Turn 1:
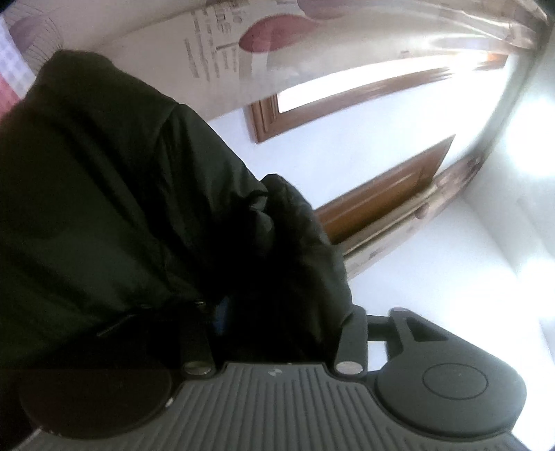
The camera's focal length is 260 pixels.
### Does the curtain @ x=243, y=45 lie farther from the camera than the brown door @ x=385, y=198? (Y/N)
N

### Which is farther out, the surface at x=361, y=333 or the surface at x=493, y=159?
the surface at x=493, y=159

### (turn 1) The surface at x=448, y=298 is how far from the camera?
1.71 m

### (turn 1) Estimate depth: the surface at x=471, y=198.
2.00 m

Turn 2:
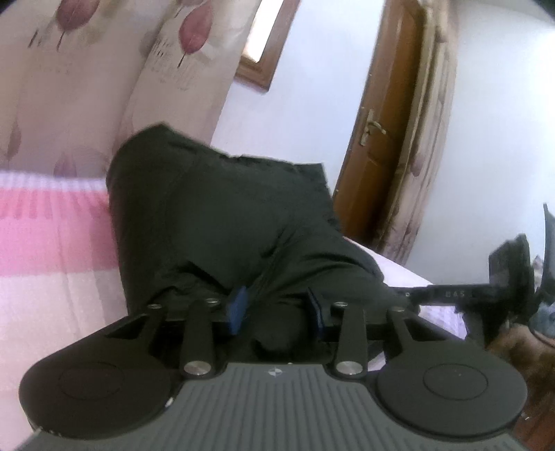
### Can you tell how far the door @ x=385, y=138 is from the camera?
1.22 m

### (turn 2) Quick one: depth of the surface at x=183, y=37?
0.41 m

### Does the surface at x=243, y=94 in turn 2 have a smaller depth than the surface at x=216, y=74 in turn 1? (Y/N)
N

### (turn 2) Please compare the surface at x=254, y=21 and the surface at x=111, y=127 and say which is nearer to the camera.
the surface at x=111, y=127

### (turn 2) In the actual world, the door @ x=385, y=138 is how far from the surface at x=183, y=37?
1.12 m

